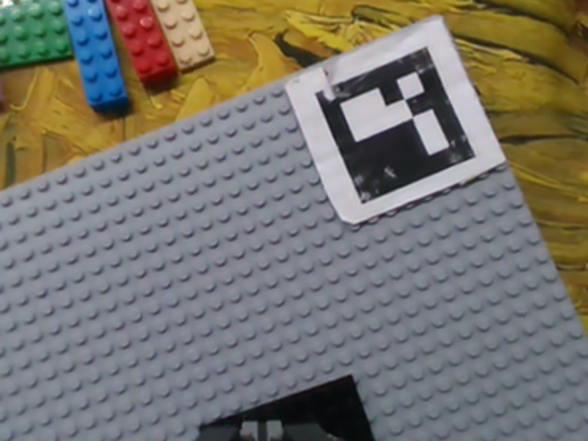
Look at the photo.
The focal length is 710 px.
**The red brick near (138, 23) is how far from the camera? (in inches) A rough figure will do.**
About 11 in.

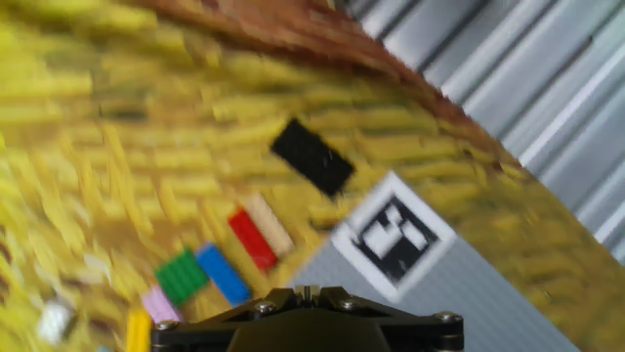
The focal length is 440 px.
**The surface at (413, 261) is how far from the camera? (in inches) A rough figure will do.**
About 13 in.

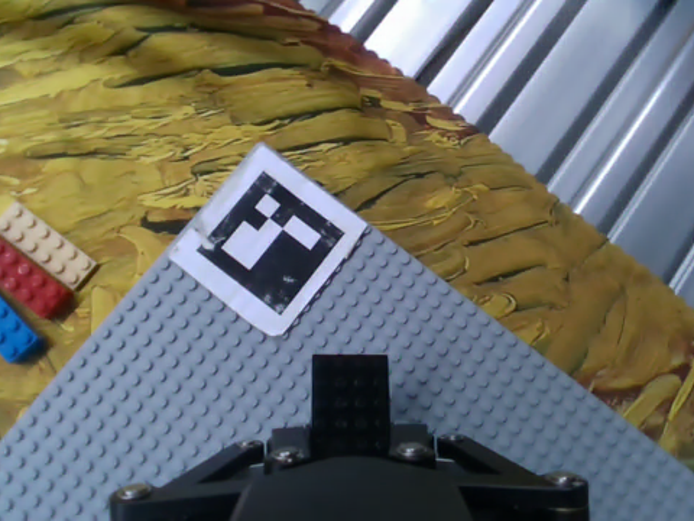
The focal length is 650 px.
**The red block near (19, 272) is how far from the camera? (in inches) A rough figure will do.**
About 11 in.

